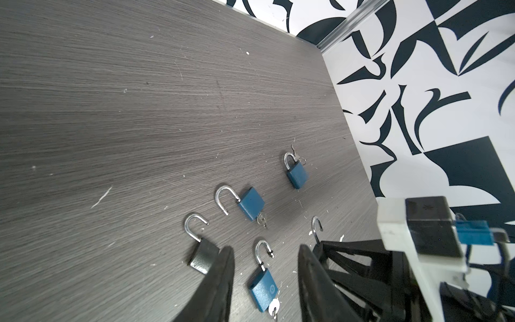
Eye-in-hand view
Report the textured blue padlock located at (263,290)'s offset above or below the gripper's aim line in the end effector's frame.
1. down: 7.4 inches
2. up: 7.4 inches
1. down: 7.4 inches
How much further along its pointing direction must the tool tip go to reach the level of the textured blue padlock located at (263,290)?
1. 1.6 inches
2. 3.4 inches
2. 3.4 inches
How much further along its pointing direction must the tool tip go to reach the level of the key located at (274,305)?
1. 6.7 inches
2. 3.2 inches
2. 3.2 inches
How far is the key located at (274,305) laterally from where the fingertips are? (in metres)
Right: 0.017 metres
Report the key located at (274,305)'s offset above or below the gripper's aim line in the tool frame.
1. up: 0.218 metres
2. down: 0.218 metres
2. down: 0.218 metres
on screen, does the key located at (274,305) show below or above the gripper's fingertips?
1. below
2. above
1. below
